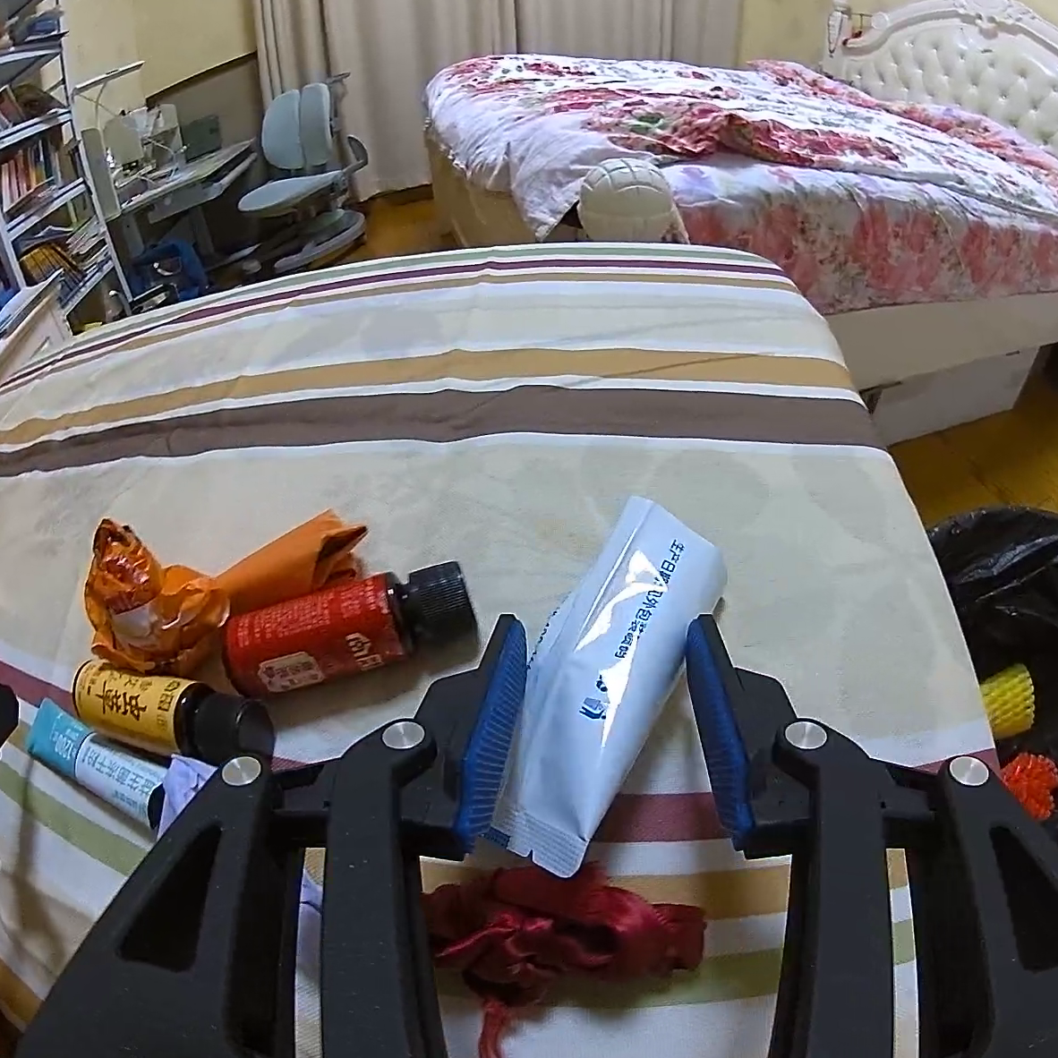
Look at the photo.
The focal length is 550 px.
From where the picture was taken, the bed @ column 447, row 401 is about 21.4 centimetres away.
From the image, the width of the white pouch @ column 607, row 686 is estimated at 2.9 centimetres.
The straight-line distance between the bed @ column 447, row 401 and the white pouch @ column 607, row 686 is 14.6 centimetres.
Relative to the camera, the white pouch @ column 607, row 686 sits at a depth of 10.8 centimetres.
